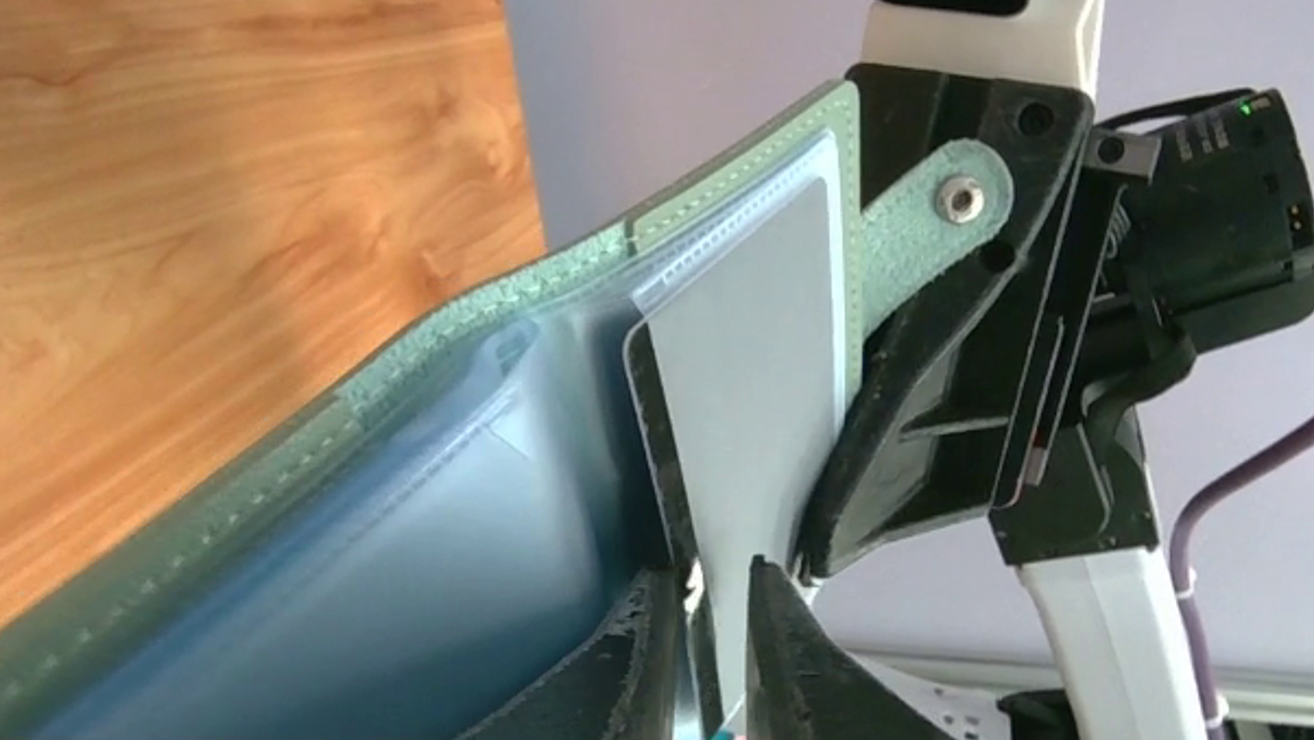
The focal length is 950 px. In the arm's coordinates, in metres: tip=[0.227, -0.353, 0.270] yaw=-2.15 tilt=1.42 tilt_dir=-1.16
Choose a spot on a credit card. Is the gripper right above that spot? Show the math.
Credit card: pixel (762, 370)
Spot straight below the gripper: left of the image
Error right in the image ≈ 0.003 m
Error up in the image ≈ 0.033 m
Image right, in the arm's axes = (cos(yaw), sin(yaw)) = (cos(-2.15), sin(-2.15)) = (-0.547, -0.837)
Image up, in the arm's axes = (-sin(yaw), cos(yaw)) = (0.837, -0.547)
Move = error right × image right + error up × image up = 0.003 × (-0.547, -0.837) + 0.033 × (0.837, -0.547) = (0.026, -0.021) m
Goal = tip + move = (0.227, -0.353) + (0.026, -0.021) = (0.253, -0.374) m
Distance to move = √(0.026² + (-0.021)²) = 0.033 m
Lined up (within 0.02 m)? 0.033 ≥ 0.02, so no
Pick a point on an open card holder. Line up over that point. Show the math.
Open card holder: pixel (415, 566)
Spot straight below the gripper: left of the image
Error right in the image ≈ -0.061 m, after correcting for the viewing angle (in raw pixels, the point is right of the landing spot)
Error up in the image ≈ 0.002 m
Image right, in the arm's axes = (cos(yaw), sin(yaw)) = (cos(-2.15), sin(-2.15)) = (-0.547, -0.837)
Image up, in the arm's axes = (-sin(yaw), cos(yaw)) = (0.837, -0.547)
Move = error right × image right + error up × image up = -0.061 × (-0.547, -0.837) + 0.002 × (0.837, -0.547) = (0.035, 0.050) m
Goal = tip + move = (0.227, -0.353) + (0.035, 0.050) = (0.262, -0.303) m
Distance to move = √(0.035² + 0.050²) = 0.061 m
Lined up before moving (within 0.02 m)? 0.061 ≥ 0.02, so no
